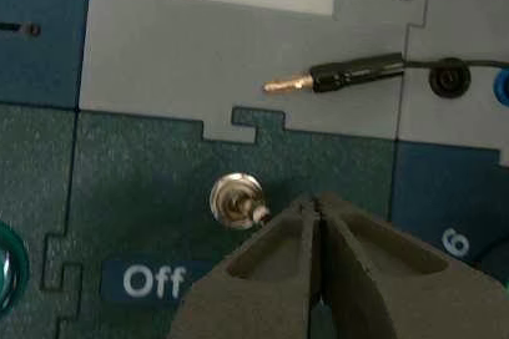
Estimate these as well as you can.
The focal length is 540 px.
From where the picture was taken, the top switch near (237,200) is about 17.4 cm away.
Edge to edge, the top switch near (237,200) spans 1.8 cm.
